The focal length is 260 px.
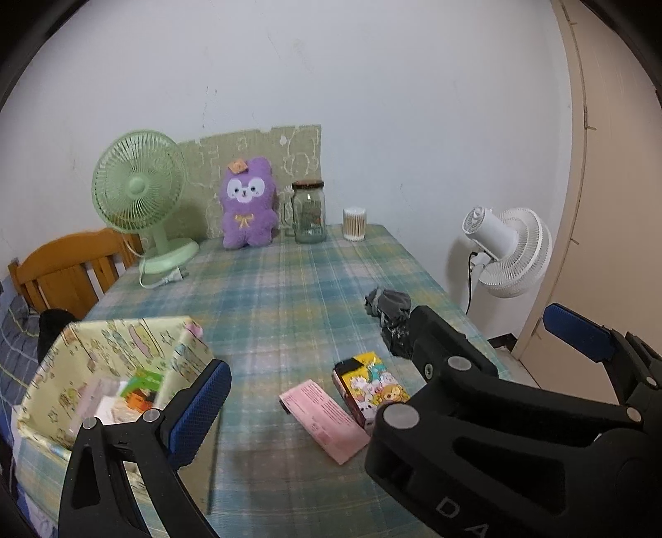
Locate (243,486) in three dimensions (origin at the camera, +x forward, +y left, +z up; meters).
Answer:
(0.158, 0.076, -0.167)

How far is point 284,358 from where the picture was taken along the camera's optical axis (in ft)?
0.955

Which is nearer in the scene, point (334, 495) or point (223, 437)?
point (334, 495)

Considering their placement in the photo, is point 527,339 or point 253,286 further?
point 527,339

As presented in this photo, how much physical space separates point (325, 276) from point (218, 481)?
1.190 ft

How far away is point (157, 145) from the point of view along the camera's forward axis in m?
0.348

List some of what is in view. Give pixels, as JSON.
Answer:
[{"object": "fabric storage box", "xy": [104, 356]}]

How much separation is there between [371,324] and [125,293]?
50.5 cm

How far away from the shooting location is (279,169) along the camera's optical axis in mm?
590

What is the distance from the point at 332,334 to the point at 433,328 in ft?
0.796

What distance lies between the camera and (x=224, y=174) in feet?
1.854

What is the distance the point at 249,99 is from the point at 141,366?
0.612 metres

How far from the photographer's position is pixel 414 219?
2.376 ft

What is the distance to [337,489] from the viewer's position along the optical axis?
16.2cm

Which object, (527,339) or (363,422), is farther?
(527,339)

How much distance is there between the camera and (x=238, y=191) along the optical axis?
1.728 ft

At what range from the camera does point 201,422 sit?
3.02 inches

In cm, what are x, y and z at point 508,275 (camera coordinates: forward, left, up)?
(57.8, -47.7, 4.0)
